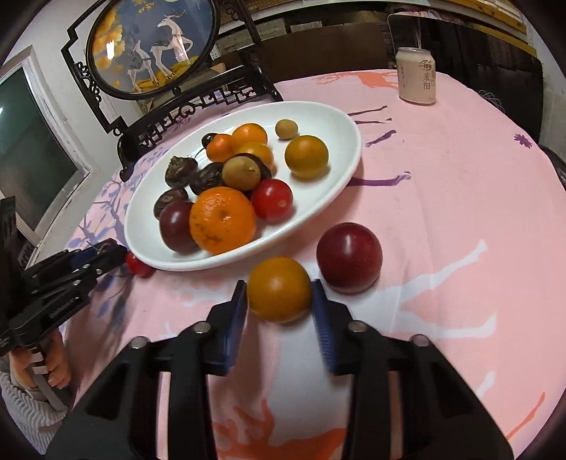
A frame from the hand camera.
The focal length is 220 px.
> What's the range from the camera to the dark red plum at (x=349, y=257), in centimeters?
10.1 cm
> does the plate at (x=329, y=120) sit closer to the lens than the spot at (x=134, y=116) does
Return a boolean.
True
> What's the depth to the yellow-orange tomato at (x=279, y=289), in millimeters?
103 mm
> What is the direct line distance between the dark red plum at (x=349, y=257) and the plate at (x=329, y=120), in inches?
6.7 in
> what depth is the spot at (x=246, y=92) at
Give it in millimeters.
396 mm
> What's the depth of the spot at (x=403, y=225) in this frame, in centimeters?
13.1 cm
